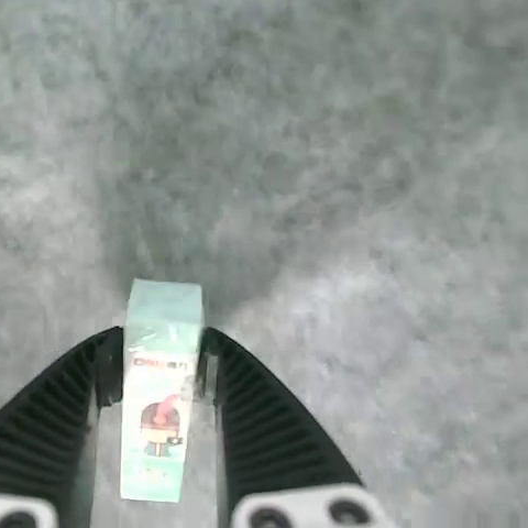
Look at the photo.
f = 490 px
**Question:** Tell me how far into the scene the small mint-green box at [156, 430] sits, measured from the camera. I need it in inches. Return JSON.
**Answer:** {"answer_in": 4.9}

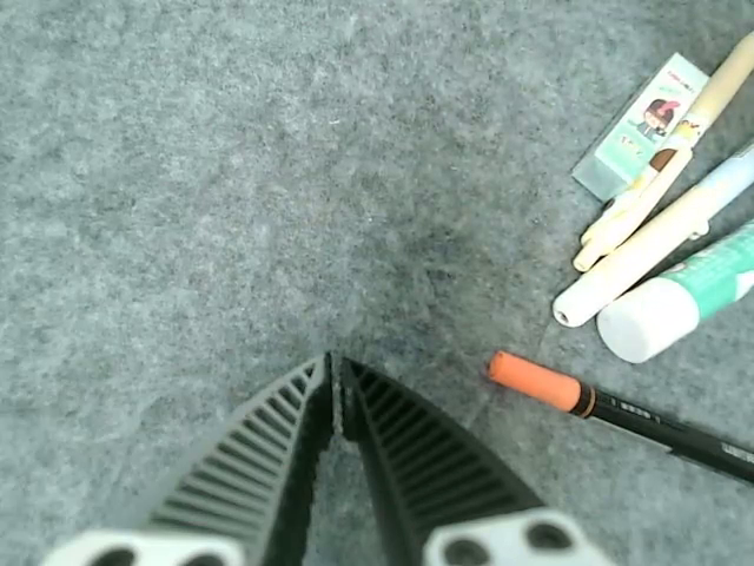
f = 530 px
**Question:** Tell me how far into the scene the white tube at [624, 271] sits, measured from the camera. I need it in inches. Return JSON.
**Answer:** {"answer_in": 6.6}

